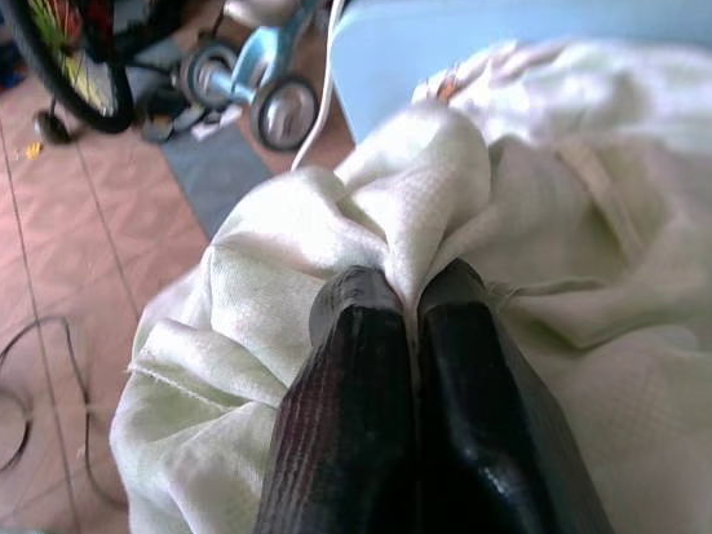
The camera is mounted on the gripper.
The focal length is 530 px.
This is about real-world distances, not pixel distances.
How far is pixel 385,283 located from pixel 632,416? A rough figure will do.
roughly 4 cm

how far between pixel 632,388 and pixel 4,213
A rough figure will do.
Best guess: 148 cm.

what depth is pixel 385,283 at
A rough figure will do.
Approximately 8 cm.

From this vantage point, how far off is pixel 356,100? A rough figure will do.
Maybe 33 cm.

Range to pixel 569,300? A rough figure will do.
Roughly 10 cm from the viewpoint.

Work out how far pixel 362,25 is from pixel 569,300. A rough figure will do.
About 25 cm.

